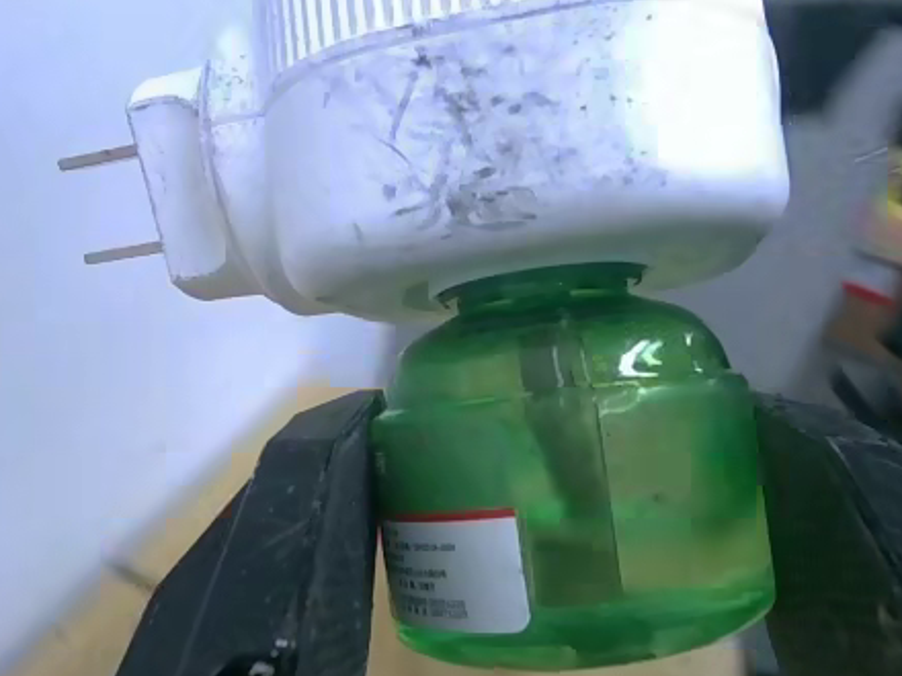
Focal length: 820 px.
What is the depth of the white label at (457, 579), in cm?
8.4
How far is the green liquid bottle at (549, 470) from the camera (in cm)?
8.4
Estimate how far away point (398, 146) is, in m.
0.07
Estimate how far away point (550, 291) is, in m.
0.08
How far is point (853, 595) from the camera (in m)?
0.07
